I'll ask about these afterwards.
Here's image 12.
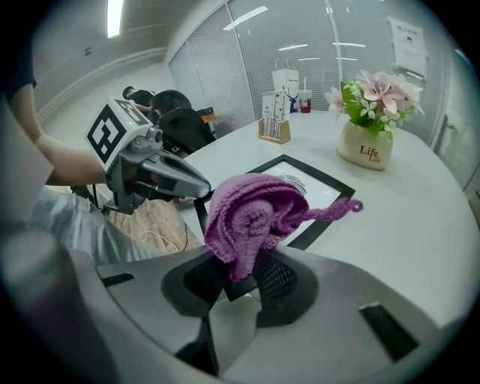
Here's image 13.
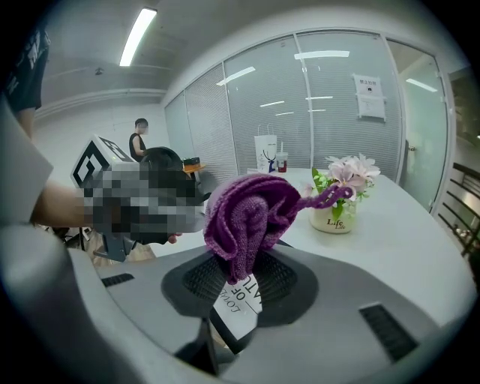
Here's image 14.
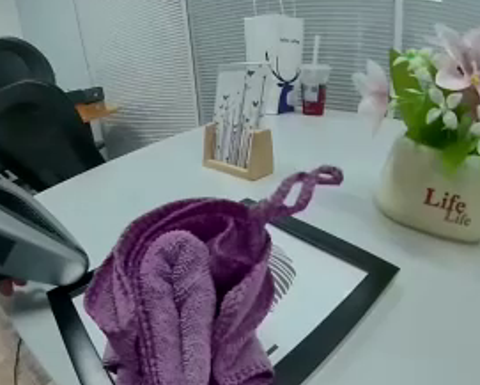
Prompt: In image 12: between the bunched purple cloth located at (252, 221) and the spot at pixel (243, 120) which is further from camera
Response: spot at pixel (243, 120)

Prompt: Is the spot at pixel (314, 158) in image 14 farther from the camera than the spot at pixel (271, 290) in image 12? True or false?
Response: true

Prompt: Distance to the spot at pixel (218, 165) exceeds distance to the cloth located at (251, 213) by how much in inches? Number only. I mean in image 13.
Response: 79.9

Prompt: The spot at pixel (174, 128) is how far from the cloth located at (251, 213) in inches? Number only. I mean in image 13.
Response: 136.3

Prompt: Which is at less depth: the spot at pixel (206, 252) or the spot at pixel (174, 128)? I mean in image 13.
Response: spot at pixel (206, 252)

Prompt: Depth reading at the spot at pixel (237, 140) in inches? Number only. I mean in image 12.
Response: 15.7

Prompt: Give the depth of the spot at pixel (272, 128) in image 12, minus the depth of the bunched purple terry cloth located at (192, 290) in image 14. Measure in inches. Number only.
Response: 8.4

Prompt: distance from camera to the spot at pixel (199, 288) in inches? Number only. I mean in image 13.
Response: 2.4

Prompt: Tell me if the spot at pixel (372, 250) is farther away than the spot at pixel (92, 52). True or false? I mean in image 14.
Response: false

